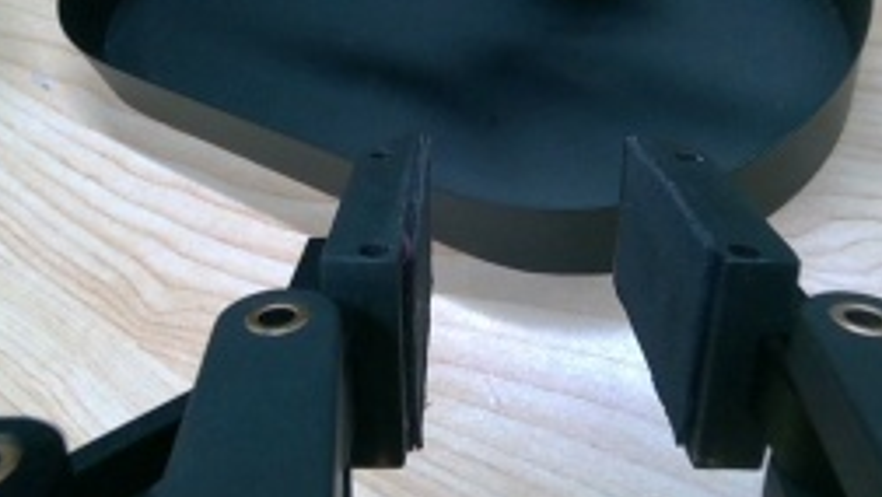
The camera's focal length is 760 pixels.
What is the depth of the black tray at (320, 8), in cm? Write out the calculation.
Physical span: about 27.6 cm
Opposite edges: (63, 21), (852, 70)
Span in pixels = sqrt((852 - 63)^2 + (70 - 21)^2) = 791 px
Distance from the camera = focal length * physical span / span in pixels = 760 * 27.6 / 791 = 26.5 cm
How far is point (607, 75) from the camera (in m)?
0.232
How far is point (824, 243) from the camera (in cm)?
18.6
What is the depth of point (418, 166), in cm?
9.8
